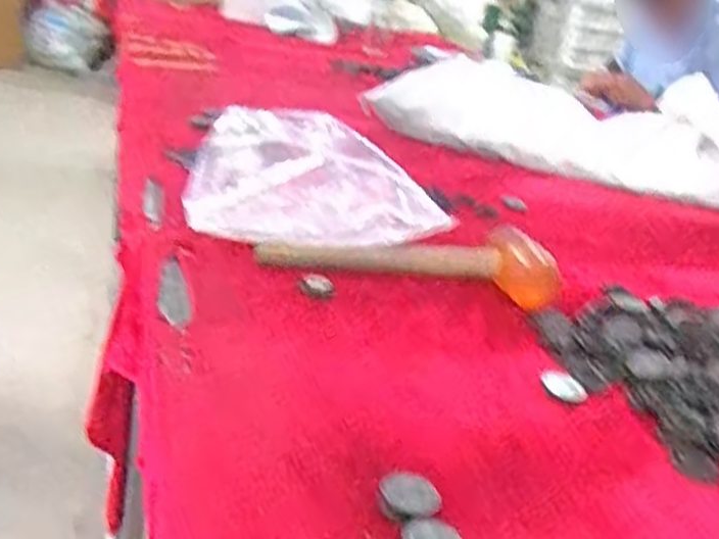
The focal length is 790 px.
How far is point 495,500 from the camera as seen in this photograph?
1.709 ft

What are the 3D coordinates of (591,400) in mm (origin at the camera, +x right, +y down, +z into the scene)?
(187, 106, 626)

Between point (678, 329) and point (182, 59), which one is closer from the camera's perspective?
point (678, 329)

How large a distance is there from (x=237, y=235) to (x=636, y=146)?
3.280ft

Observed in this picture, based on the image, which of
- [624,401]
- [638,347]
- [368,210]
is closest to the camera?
[624,401]

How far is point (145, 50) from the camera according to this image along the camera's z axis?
5.748 ft

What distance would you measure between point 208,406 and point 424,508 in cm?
41.4

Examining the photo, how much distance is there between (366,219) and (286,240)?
3.22 inches

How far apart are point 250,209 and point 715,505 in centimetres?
45.8

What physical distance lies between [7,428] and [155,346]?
1083 mm

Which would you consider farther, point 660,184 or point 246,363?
point 660,184

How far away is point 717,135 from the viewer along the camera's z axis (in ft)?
4.667

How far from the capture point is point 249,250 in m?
0.738

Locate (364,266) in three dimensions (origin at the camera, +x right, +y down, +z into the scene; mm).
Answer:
(5, -3, 764)

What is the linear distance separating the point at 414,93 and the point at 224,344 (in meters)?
0.858

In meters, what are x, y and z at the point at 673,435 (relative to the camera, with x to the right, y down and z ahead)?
(0.236, 0.125, 0.584)

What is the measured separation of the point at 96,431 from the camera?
2.804 feet

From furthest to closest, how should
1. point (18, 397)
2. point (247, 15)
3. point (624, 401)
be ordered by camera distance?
1. point (247, 15)
2. point (18, 397)
3. point (624, 401)

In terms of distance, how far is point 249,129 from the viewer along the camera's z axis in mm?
806

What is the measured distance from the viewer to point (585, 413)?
0.609 metres

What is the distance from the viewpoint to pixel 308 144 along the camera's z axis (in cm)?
78.0

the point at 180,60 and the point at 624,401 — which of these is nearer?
the point at 624,401

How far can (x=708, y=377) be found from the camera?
2.132ft
